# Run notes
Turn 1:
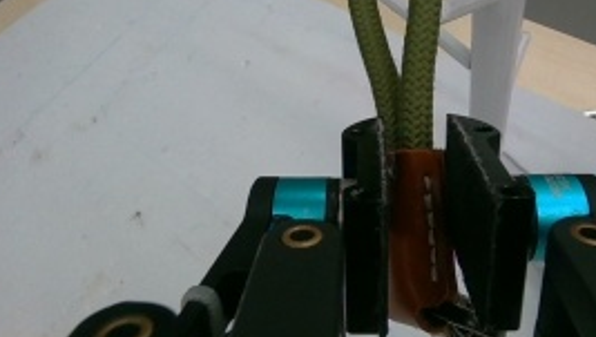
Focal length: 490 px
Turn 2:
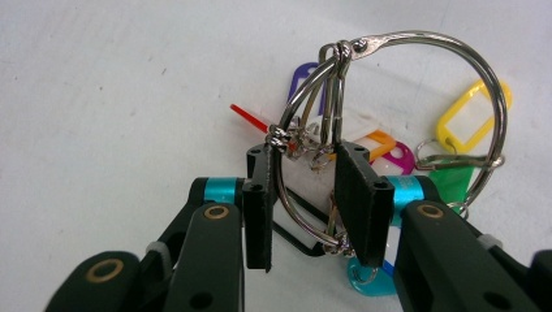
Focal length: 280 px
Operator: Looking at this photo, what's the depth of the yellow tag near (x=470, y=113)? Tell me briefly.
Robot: Close to 15.0 centimetres.
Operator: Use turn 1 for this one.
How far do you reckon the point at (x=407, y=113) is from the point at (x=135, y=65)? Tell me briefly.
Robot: roughly 42.0 centimetres
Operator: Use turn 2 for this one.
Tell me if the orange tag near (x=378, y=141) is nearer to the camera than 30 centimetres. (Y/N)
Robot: Y.
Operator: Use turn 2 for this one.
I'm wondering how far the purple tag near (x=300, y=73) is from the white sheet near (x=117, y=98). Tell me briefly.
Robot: Straight line: 11.8 centimetres.
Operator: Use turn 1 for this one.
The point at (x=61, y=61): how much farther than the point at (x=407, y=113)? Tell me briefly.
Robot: 40.4 centimetres farther.
